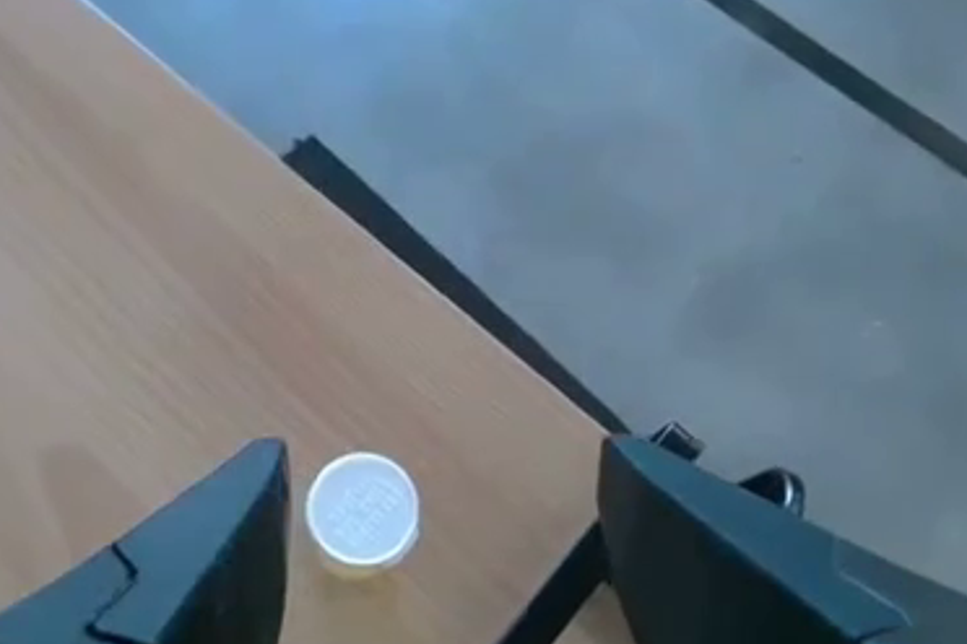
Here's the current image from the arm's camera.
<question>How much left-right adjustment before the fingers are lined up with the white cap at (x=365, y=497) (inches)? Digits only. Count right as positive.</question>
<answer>-0.5</answer>
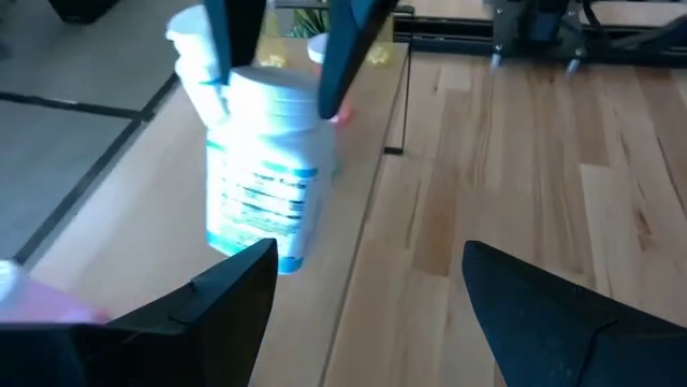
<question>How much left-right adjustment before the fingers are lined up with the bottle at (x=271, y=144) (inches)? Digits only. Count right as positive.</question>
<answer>-1.5</answer>
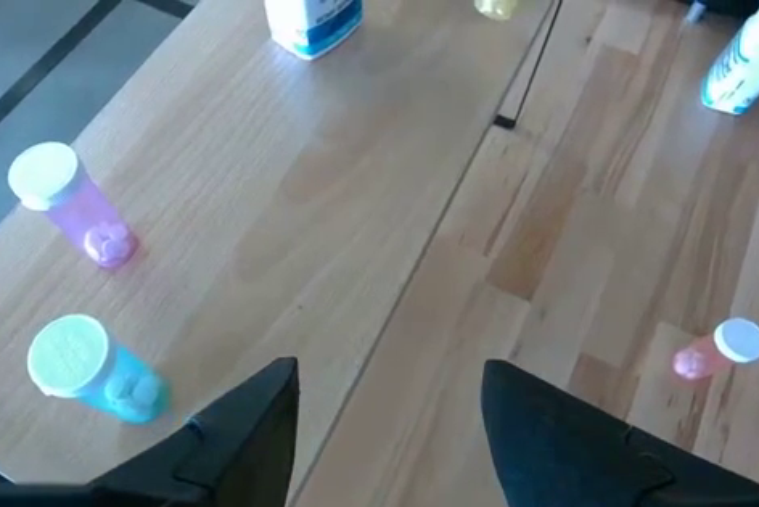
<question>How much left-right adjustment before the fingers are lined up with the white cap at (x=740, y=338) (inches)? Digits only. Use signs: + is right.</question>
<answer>+8.8</answer>
